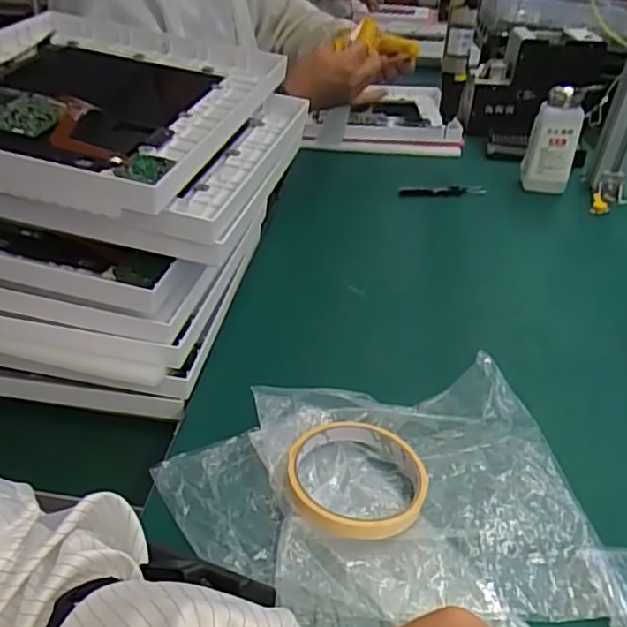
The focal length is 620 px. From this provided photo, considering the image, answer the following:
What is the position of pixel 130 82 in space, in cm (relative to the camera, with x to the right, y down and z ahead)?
(-17.8, -22.0, 61.0)

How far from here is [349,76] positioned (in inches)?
31.40

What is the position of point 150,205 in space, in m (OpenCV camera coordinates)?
(-0.101, -0.066, 0.384)

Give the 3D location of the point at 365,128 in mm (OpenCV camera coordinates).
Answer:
(75, -274, 971)

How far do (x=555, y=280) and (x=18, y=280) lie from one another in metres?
0.528

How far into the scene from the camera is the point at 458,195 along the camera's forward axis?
0.830 metres

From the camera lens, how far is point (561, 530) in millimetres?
359

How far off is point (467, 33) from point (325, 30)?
24.8 cm

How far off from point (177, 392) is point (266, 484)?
0.374 ft

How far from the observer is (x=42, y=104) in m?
0.468

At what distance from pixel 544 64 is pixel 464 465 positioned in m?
0.786

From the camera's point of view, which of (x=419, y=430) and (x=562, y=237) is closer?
(x=419, y=430)

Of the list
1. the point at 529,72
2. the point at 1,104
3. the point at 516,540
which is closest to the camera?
the point at 516,540

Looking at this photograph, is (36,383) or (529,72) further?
(529,72)

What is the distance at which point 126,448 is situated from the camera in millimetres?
495

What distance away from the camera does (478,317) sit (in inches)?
28.47

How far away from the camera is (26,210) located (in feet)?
1.383

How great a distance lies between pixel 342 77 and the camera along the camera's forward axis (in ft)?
2.612

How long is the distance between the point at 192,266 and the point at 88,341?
0.097 meters

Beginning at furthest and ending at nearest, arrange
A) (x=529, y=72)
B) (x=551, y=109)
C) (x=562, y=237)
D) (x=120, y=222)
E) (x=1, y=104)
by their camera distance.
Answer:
(x=529, y=72), (x=551, y=109), (x=562, y=237), (x=1, y=104), (x=120, y=222)

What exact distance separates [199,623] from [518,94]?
0.995m

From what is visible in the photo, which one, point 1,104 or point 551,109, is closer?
point 1,104

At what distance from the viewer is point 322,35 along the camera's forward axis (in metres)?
1.001
